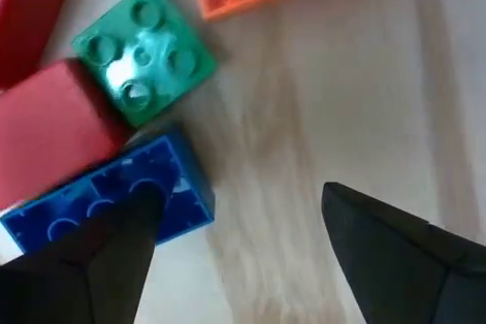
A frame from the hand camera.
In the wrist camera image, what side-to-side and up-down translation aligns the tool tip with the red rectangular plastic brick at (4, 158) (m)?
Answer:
left by 0.067 m, up by 0.019 m
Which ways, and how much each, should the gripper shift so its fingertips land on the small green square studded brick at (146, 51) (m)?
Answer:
left by 0.028 m, up by 0.047 m, forward by 0.001 m
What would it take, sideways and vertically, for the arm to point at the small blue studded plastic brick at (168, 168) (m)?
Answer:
left by 0.022 m, up by 0.013 m
